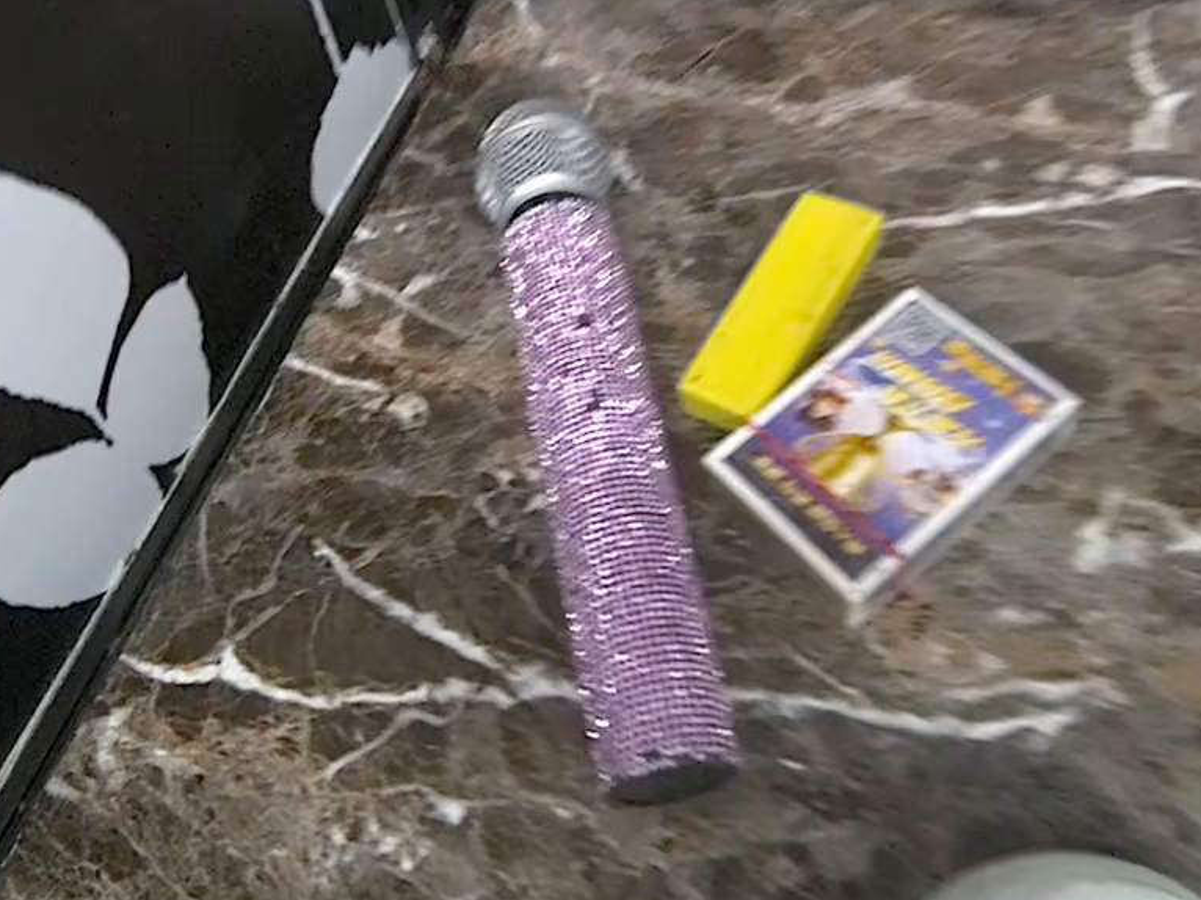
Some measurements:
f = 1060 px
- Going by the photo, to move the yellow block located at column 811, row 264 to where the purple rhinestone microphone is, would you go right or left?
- Left
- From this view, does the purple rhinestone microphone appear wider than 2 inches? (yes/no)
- No
